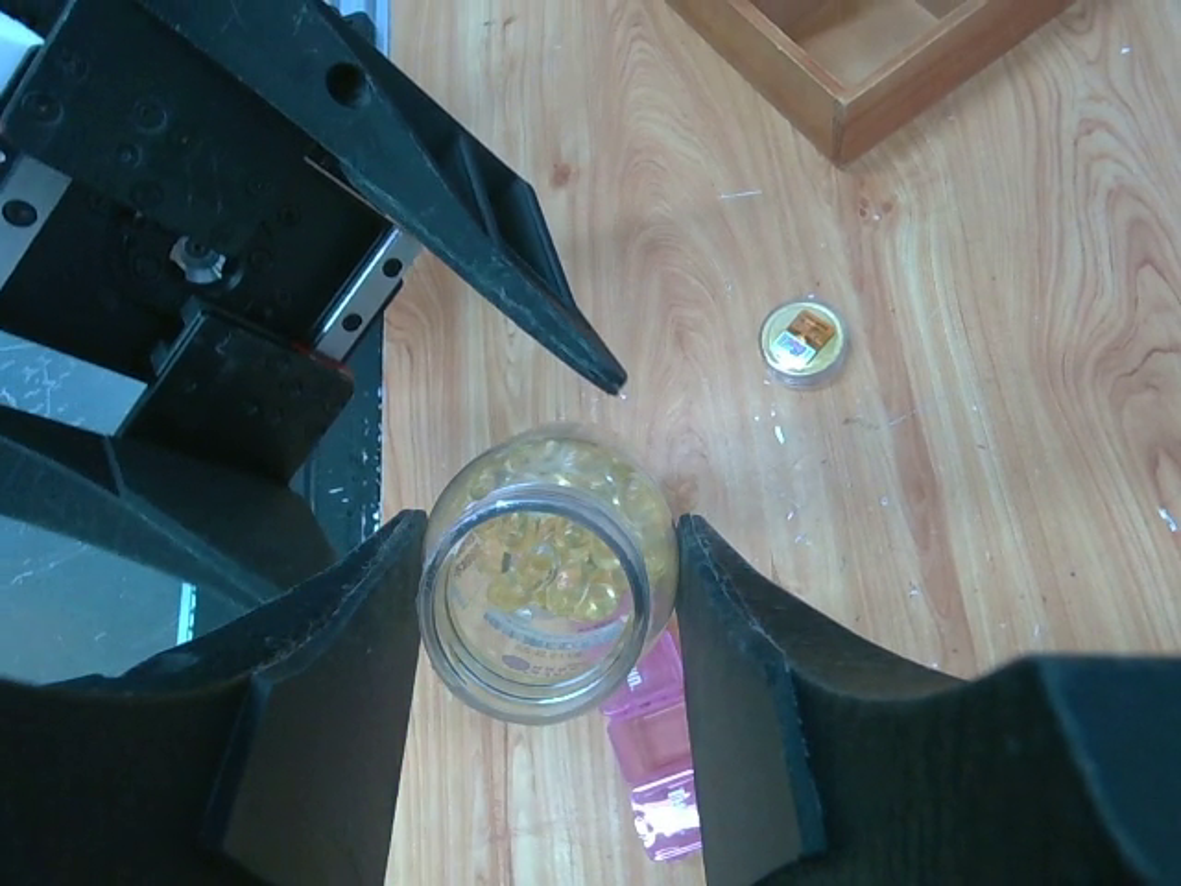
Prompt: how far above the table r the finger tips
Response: I'd estimate 19.1 cm.

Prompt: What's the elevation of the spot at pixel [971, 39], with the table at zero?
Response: Its height is 2.9 cm.

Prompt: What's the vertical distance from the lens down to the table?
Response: The camera is at 33.1 cm.

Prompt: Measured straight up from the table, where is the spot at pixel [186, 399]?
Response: It's 19.5 cm up.

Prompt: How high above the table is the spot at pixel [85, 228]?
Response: It's 23.1 cm up.

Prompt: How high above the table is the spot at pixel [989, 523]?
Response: Its height is 0.0 cm.

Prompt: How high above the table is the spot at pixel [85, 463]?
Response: Its height is 21.7 cm.

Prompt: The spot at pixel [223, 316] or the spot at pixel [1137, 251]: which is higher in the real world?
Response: It's the spot at pixel [223, 316].

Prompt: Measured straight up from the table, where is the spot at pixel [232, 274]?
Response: It's 20.3 cm up.

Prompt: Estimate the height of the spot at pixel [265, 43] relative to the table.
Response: Its height is 24.6 cm.

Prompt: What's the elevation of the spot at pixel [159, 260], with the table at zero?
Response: Its height is 21.6 cm.

